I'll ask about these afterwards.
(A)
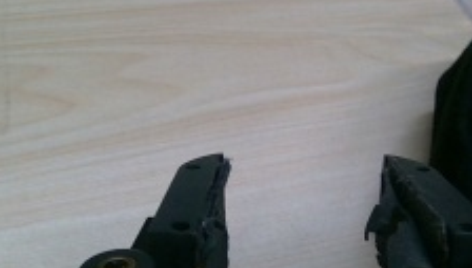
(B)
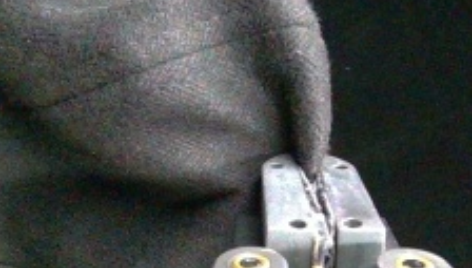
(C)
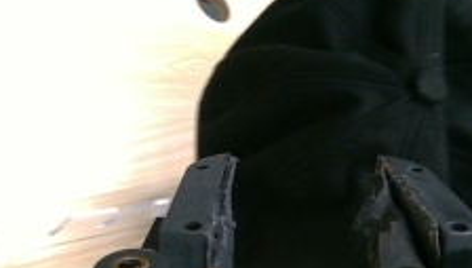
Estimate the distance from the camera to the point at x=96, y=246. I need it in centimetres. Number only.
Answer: 33
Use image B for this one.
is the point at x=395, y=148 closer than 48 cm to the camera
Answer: no
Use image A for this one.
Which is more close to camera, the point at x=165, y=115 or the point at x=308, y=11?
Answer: point at x=165, y=115
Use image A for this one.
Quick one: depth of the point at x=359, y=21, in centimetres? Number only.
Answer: 23
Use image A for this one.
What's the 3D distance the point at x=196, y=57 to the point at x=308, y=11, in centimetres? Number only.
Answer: 6
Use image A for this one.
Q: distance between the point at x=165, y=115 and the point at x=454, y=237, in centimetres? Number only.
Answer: 13
